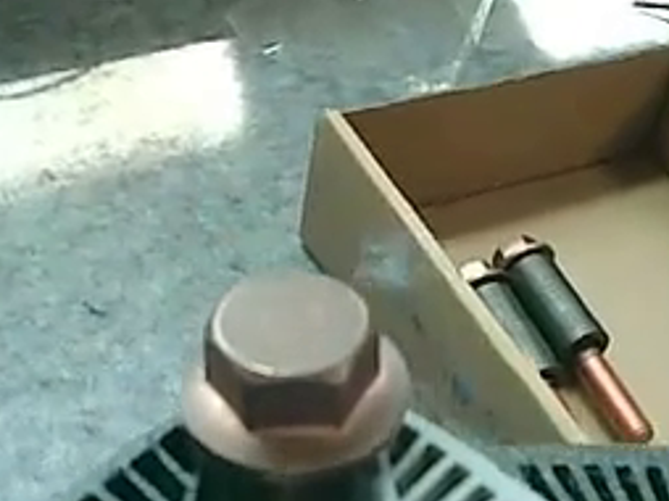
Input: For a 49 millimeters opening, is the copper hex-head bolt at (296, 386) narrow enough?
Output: Yes
